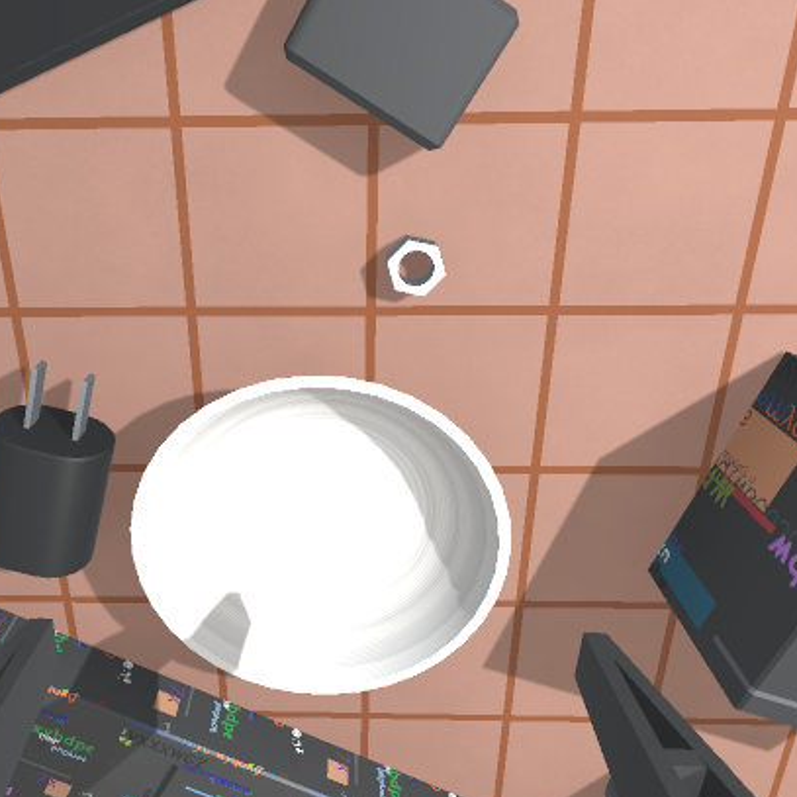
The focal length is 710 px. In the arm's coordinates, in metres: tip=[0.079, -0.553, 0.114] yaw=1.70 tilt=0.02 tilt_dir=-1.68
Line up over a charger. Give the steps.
Charger: pixel (44, 484)
Spot straight below the gripper: (326, 439)
Gap right in the picture ≈ -0.071 m
Gap up in the picture ≈ -0.005 m
Picture right, in the arm's axes = (cos(yaw), sin(yaw)) = (cos(1.70), sin(1.70)) = (-0.129, 0.992)
Picture up, in the arm's axes = (-sin(yaw), cos(yaw)) = (-0.992, -0.129)
Move = gap right × picture right + gap up × picture up = -0.071 × (-0.129, 0.992) + (-0.005) × (-0.992, -0.129) = (0.014, -0.070) m
New position = tip + move = (0.079, -0.553) + (0.014, -0.070) = (0.093, -0.623) m
Length of the move = √(0.014² + (-0.070)²) = 0.071 m
Already lined up (within 0.02 m)? 0.071 ≥ 0.02, so no
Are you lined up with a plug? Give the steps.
Plug: pixel (408, 20)
Spot straight below the gripper: (326, 439)
Gap right in the picture ≈ 0.014 m
Gap up in the picture ≈ 0.103 m
Picture right, in the arm's axes = (cos(yaw), sin(yaw)) = (cos(1.70), sin(1.70)) = (-0.129, 0.992)
Picture up, in the arm's axes = (-sin(yaw), cos(yaw)) = (-0.992, -0.129)
Move = gap right × picture right + gap up × picture up = 0.014 × (-0.129, 0.992) + 0.103 × (-0.992, -0.129) = (-0.104, 0.001) m
New position = tip + move = (0.079, -0.553) + (-0.104, 0.001) = (-0.025, -0.552) m
Length of the move = √((-0.104)² + 0.001²) = 0.104 m
Lined up (within 0.02 m)? 0.104 ≥ 0.02, so no
